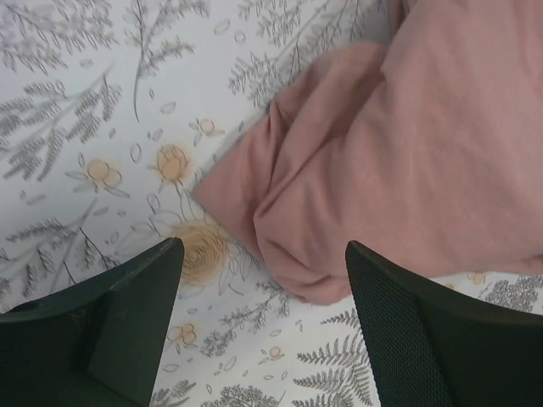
Operator: If I drew a straight line from the spot at <181, 376> to the spot at <228, 168>, how long would it be? Use m. Leave out the unit.
Robot: 0.135
Operator: I need to know which is nearer the camera, the spot at <384, 174> or the spot at <173, 226>.
Robot: spot at <384, 174>
Operator: How far is the spot at <219, 275> away from the spot at <384, 174>? Use m. Leave out the unit.
Robot: 0.116
